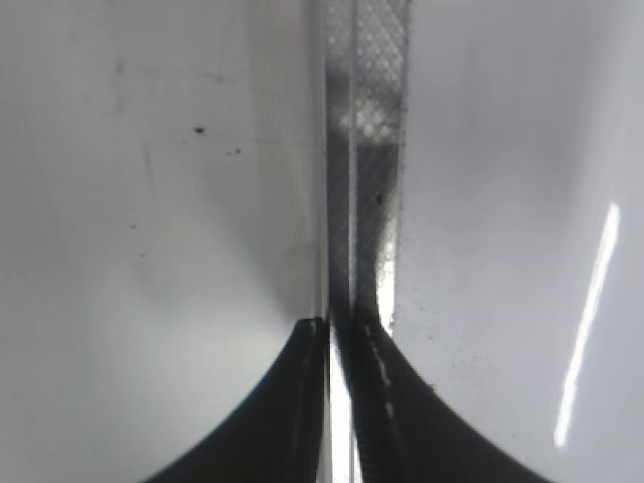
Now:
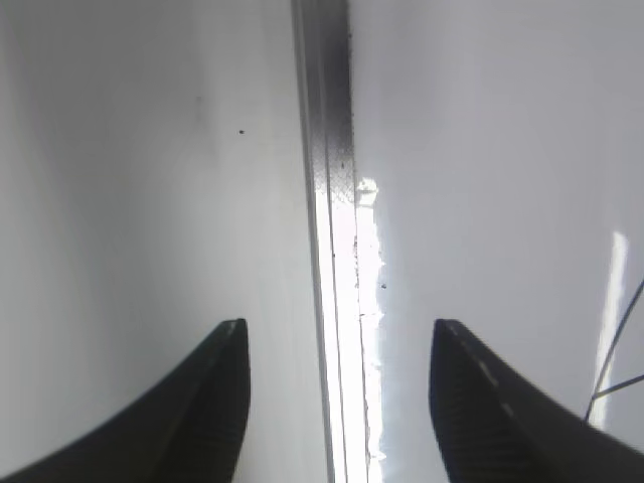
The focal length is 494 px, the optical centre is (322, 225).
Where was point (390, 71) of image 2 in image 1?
[493, 24]
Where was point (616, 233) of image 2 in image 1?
out of view
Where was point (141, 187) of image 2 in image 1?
[42, 215]
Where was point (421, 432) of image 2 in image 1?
out of view
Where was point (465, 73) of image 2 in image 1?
[621, 35]
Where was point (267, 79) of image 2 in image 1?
[268, 31]
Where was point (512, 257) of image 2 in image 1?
[640, 329]
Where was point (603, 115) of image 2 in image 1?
out of view
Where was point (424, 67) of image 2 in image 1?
[553, 20]
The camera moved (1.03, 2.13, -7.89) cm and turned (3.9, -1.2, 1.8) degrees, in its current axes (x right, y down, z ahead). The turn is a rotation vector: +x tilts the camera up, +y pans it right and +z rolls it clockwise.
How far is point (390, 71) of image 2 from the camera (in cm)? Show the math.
Same point in image 1: (493, 24)
Lens distortion: small
With the camera's turn undone = (493, 24) rotated by (-3.9, 1.2, -1.8) degrees = (494, 56)
Parallax in x = 494 - 390 = 104 px
Pixels from centre = 494 - 322 = 172 px
Depth = (focal length * move right - pixels from centre * move ahead) / parallax = (494 * 1.03 - 172 * (-7.89)) / 104 = (508.82 - (-1357.08)) / 104 = 1865.9 / 104 = 17.9 cm
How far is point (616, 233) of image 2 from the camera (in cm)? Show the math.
Same point in image 1: out of view, so can't triangulate
Estimated depth: about 21.4 cm
